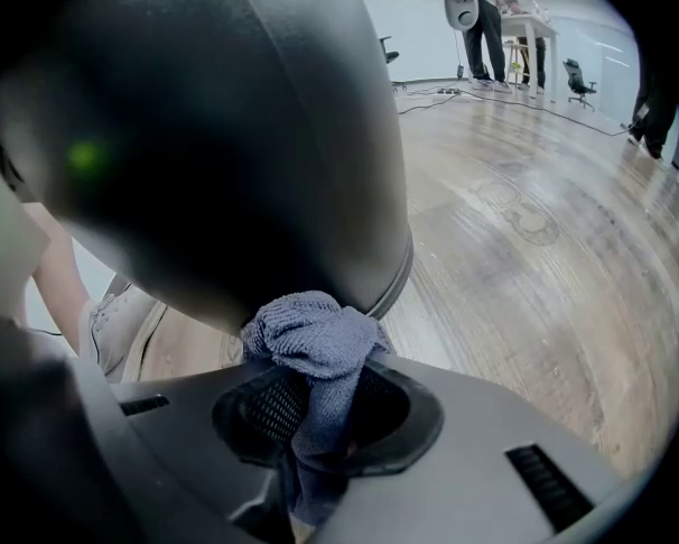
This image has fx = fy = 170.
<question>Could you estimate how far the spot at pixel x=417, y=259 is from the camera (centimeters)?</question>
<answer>13.7 centimeters</answer>
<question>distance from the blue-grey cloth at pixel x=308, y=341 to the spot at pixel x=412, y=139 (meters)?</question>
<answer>0.415 meters</answer>
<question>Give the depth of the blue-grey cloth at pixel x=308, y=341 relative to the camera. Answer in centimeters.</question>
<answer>7.4 centimeters</answer>
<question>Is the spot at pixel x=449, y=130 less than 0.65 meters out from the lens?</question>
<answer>Yes</answer>
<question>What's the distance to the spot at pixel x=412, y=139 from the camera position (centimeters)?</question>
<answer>28.9 centimeters</answer>
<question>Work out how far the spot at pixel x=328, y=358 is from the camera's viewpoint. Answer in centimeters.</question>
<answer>6.9 centimeters</answer>
